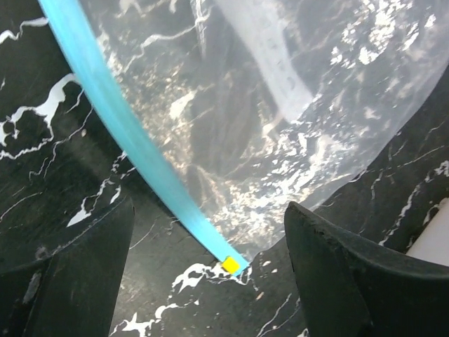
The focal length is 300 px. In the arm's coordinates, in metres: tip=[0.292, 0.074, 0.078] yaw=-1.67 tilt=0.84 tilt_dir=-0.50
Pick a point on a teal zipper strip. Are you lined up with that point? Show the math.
Teal zipper strip: at (184, 210)
Going straight down, the gripper lands at: (182, 195)
Offset right in the image ≈ 0.002 m
Offset up in the image ≈ -0.011 m
Image right, in the arm's axes = (cos(yaw), sin(yaw)) = (cos(-1.67), sin(-1.67)) = (-0.099, -0.995)
Image up, in the arm's axes = (-sin(yaw), cos(yaw)) = (0.995, -0.099)
Move = offset right · image right + offset up · image up = 0.002 · (-0.099, -0.995) + (-0.011) · (0.995, -0.099) = (-0.011, -0.001) m
New position = tip + move = (0.292, 0.074) + (-0.011, -0.001) = (0.281, 0.073) m
Distance to move = √((-0.011)² + (-0.001)²) = 0.011 m
Lined up (within 0.02 m)? 0.011 < 0.02, so yes
